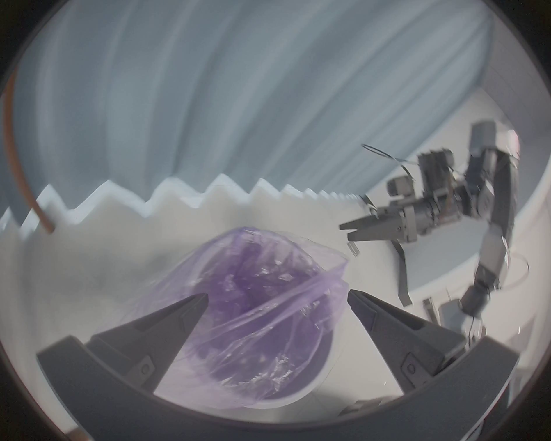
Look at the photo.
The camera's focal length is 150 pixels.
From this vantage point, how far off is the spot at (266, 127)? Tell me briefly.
Looking through the camera, the spot at (266, 127) is about 42.6cm away.
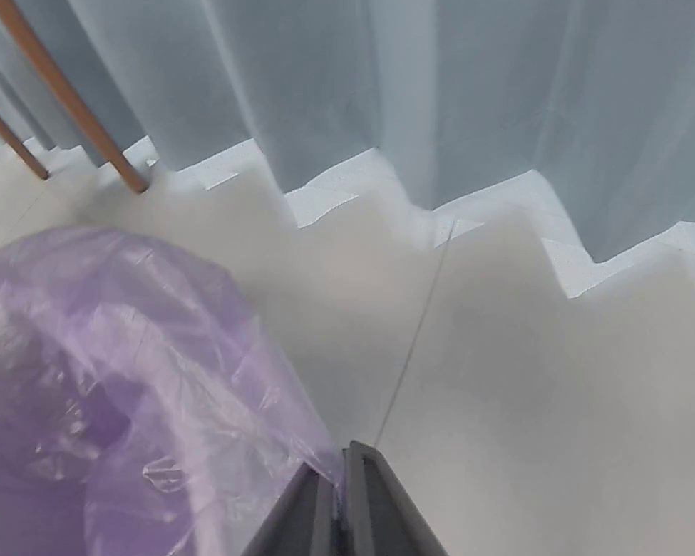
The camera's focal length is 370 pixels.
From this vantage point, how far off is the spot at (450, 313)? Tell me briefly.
Looking through the camera, the spot at (450, 313) is about 36.7cm away.
